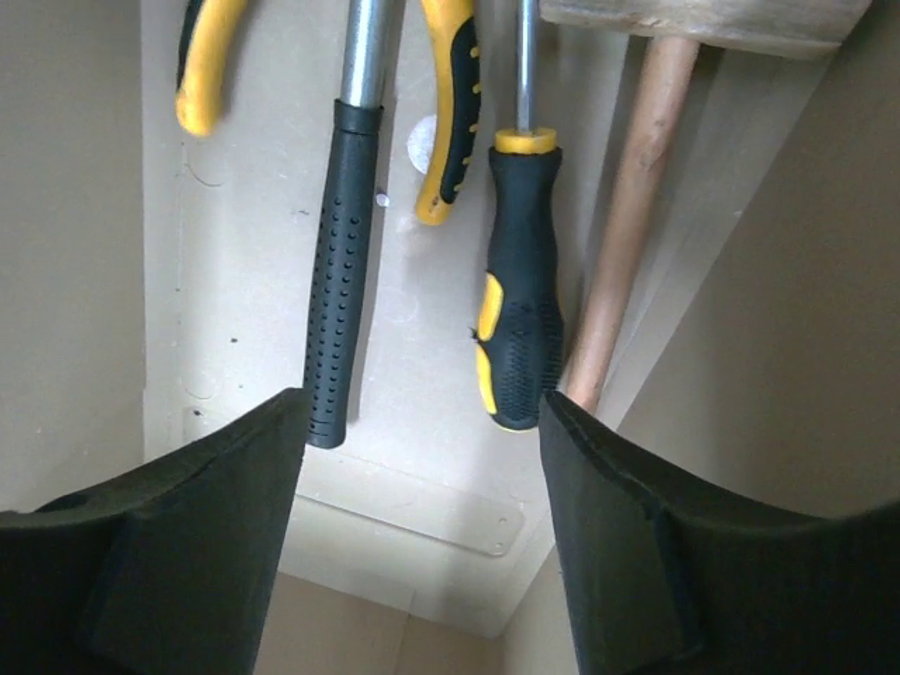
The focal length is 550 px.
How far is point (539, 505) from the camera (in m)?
0.25
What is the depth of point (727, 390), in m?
0.15
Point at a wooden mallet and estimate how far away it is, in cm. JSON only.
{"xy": [798, 28], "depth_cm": 12.6}
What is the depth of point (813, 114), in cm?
14.6
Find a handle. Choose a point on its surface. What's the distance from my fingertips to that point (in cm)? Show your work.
Where the fingertips would meet: at (422, 406), depth ≈ 14.9 cm
Handle: at (345, 225), depth ≈ 17.8 cm
Ahead = object depth - fingertip depth = 17.8 - 14.9 = 2.9 cm
Right of the fingertips ≈ -2.6 cm
Down from the fingertips ≈ -5.5 cm
Total distance = √(ahead² + right² + down²) = √(2.9² + (-2.6)² + (-5.5)²) = 6.7 cm
